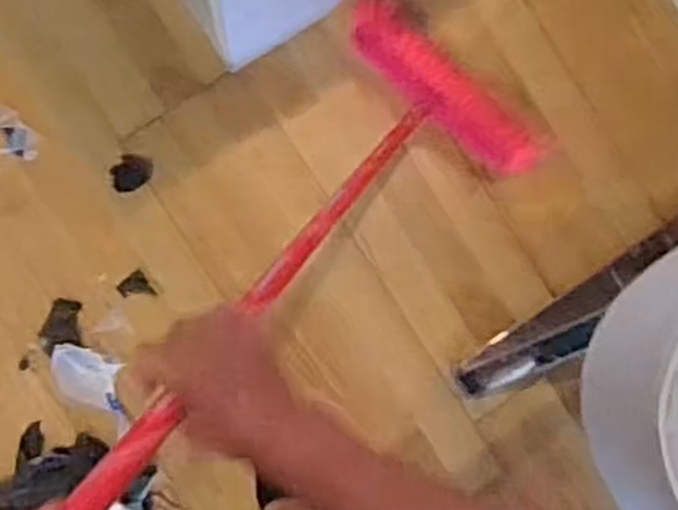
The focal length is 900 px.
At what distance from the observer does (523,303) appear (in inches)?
51.43

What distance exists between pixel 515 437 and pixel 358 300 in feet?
1.003

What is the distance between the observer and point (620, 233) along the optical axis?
1.341m

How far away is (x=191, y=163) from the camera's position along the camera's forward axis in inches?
49.58

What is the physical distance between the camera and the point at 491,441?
51.19 inches

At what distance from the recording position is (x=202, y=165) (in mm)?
1261

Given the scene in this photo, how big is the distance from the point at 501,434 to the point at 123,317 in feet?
1.862

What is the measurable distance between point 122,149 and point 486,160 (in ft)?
1.674

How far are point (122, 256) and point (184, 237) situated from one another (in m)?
0.089

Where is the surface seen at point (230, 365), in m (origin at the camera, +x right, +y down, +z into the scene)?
(-0.071, 0.073, 0.587)

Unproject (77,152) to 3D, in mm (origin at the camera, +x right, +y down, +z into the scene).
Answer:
(-364, -141, 1253)

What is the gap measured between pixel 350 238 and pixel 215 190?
0.208 metres

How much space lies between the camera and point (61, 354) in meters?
1.251

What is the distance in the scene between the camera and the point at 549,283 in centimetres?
130.6

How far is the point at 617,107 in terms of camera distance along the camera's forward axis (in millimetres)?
1342

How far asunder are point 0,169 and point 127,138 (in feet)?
0.600

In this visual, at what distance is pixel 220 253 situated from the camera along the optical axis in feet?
4.128

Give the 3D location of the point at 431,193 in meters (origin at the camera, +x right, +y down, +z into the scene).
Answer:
(0.133, -0.087, 1.278)
